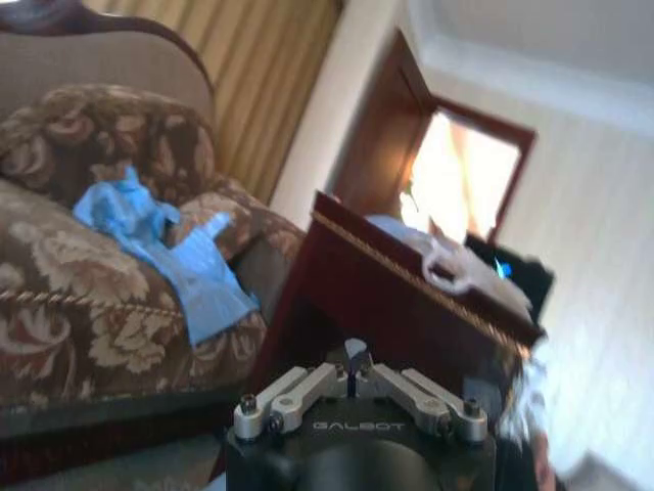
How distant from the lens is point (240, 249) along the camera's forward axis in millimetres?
1352

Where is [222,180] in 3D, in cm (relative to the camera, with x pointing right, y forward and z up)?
(-57.6, 175.5, 26.7)

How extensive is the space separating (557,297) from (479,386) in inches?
102.90

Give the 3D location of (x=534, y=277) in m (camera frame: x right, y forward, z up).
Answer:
(0.884, 1.438, -0.097)

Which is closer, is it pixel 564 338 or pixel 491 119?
pixel 564 338

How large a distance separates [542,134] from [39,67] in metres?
3.393

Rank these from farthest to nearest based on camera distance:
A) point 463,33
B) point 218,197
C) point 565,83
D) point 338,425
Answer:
point 463,33, point 565,83, point 218,197, point 338,425

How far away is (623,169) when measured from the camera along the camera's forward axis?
2.577m

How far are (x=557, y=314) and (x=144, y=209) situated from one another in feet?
9.571

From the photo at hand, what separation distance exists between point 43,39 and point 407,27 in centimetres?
260.8

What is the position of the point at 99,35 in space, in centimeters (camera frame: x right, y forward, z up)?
(-98.2, 140.2, 67.4)

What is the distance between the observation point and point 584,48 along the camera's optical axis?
2.639m

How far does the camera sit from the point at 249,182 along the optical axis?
10.712ft

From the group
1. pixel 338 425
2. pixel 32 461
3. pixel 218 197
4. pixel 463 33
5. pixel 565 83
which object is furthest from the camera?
pixel 463 33

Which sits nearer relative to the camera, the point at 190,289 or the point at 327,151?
the point at 190,289

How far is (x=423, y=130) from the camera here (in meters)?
3.472

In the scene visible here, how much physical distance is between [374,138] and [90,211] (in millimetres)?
2216

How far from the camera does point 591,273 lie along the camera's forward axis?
101.46 inches

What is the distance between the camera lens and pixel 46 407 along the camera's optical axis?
64.9cm

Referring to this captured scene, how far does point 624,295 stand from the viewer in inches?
96.69

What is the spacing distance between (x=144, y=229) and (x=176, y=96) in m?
0.745

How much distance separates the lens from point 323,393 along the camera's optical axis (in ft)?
0.511

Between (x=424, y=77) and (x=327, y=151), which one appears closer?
(x=327, y=151)
